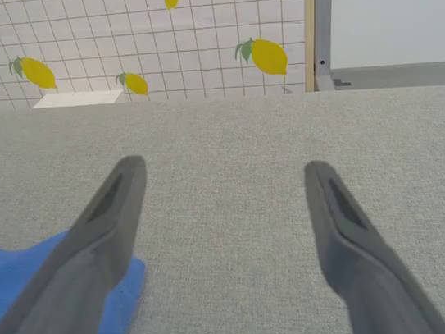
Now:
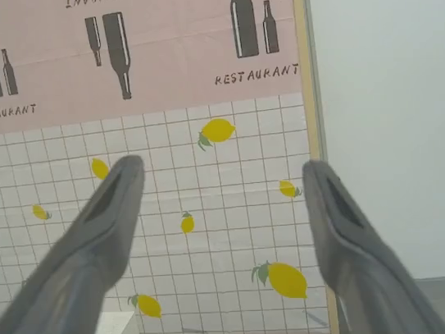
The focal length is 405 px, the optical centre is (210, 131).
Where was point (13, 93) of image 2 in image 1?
out of view
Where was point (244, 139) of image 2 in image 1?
out of view
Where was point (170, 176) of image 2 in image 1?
out of view
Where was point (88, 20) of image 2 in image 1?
out of view
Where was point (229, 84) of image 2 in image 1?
out of view
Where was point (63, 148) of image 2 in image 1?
out of view
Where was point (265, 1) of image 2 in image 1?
out of view
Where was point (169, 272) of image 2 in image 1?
[153, 50]
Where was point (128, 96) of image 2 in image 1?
out of view
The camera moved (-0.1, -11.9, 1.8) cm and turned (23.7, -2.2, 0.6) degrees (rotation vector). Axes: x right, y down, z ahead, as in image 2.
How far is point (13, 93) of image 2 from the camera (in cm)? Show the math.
Same point in image 1: out of view, so can't triangulate
Depth by eye: about 93.6 cm
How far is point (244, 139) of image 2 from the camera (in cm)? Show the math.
Same point in image 1: out of view, so can't triangulate
Depth by eye: about 87.2 cm
